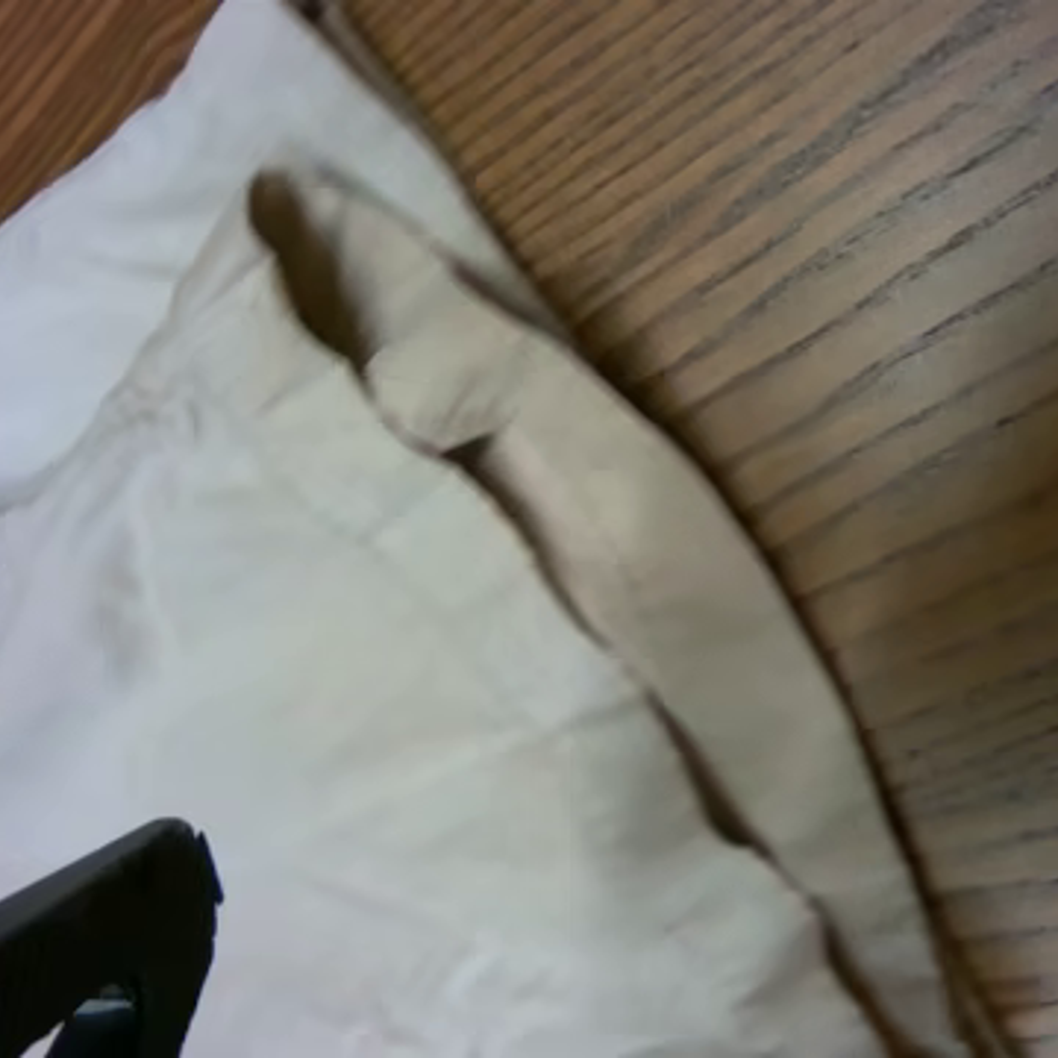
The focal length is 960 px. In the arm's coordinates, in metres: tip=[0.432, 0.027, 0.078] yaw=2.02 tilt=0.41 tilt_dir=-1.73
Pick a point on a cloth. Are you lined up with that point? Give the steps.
Cloth: at (224, 545)
Spot straight below the gripper: (815, 631)
Offset right in the picture ≈ -0.129 m
Offset up in the picture ≈ 0.006 m
Picture right, in the arm's axes = (cos(yaw), sin(yaw)) = (cos(2.02), sin(2.02)) = (-0.434, 0.901)
Picture up, in the arm's axes = (-sin(yaw), cos(yaw)) = (-0.901, -0.434)
Move = offset right × picture right + offset up × picture up = -0.129 × (-0.434, 0.901) + 0.006 × (-0.901, -0.434) = (0.051, -0.119) m
Goal = tip + move = (0.432, 0.027) + (0.051, -0.119) = (0.483, -0.092) m
Distance to move = √(0.051² + (-0.119)²) = 0.129 m
Lined up (within 0.02 m)? 0.129 ≥ 0.02, so no
